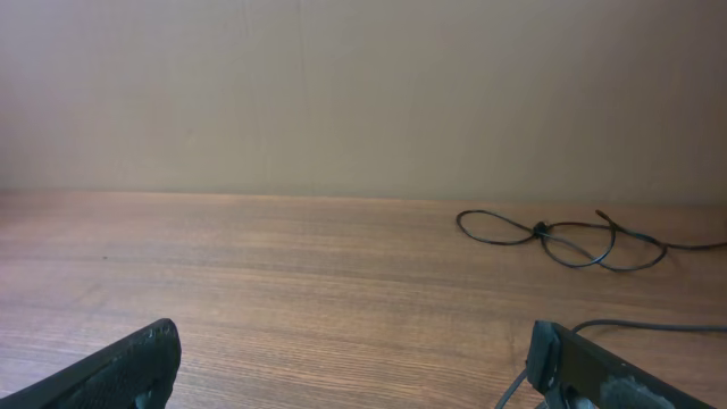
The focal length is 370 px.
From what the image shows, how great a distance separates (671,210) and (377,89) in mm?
474

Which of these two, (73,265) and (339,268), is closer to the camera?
(339,268)

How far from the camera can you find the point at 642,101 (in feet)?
1.70

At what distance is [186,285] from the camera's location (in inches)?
17.32

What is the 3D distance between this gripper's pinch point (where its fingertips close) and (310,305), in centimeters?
31.5

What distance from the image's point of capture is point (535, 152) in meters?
0.57

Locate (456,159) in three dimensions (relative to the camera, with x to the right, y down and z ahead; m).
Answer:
(0.157, -0.072, 0.602)

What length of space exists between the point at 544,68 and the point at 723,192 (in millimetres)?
329

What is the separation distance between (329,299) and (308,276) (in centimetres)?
5.2

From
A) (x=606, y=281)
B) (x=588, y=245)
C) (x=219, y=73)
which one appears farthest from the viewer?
(x=219, y=73)

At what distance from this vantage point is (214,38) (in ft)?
1.95

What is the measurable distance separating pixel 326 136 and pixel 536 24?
1.154ft

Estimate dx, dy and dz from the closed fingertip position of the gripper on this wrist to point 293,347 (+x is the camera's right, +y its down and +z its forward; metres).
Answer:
(-0.061, 0.099, 0.247)

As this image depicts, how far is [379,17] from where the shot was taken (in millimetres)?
537

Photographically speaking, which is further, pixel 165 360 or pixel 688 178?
pixel 688 178

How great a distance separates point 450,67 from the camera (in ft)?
1.80

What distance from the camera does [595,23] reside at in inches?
19.30

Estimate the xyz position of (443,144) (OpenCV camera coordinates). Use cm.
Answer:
(13.6, -9.5, 59.7)

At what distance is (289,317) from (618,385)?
34.7 cm

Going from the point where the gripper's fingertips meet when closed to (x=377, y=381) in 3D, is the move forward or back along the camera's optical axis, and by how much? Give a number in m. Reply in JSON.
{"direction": "forward", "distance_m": 0.209}

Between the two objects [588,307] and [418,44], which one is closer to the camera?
[588,307]

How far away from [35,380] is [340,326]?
273mm

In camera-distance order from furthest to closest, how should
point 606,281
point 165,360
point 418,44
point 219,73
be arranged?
point 219,73 > point 418,44 > point 606,281 > point 165,360

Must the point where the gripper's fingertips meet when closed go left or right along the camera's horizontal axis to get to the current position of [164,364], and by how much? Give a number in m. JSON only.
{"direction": "left", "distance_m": 0.046}

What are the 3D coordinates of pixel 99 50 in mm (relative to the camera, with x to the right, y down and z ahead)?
(-457, -269, 640)

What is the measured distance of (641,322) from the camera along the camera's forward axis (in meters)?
0.34

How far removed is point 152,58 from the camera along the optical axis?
62.8cm
